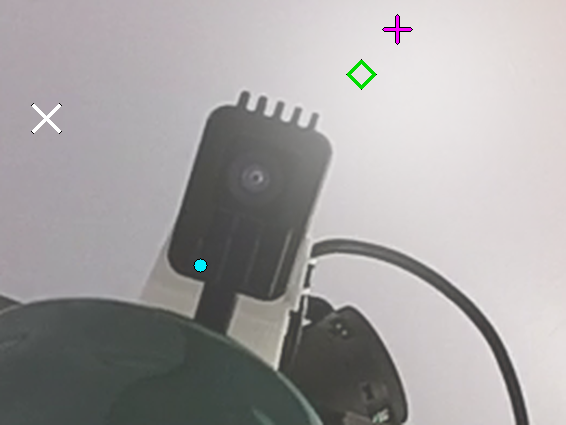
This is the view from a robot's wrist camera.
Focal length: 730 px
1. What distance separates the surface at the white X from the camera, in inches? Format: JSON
{"estimate_in": 25.5}
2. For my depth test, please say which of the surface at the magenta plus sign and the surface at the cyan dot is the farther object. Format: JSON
{"estimate": "surface at the magenta plus sign"}
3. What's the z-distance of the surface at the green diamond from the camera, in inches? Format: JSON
{"estimate_in": 27.2}
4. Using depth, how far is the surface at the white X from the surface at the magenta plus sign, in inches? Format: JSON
{"estimate_in": 13.4}
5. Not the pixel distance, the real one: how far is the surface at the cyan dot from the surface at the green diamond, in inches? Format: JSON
{"estimate_in": 20.5}
